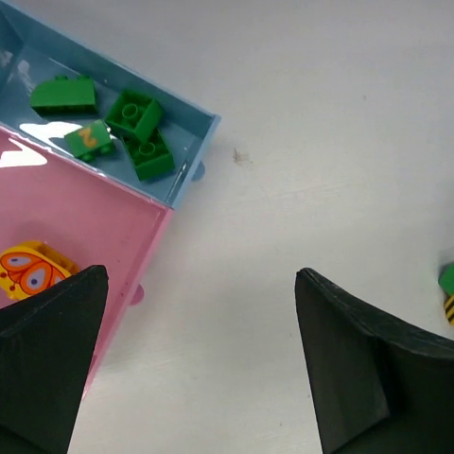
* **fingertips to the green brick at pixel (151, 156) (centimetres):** 17.3
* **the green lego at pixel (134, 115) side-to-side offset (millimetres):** 54 left
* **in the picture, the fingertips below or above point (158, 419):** above
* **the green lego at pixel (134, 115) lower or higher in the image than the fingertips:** higher
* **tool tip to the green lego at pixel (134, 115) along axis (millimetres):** 165
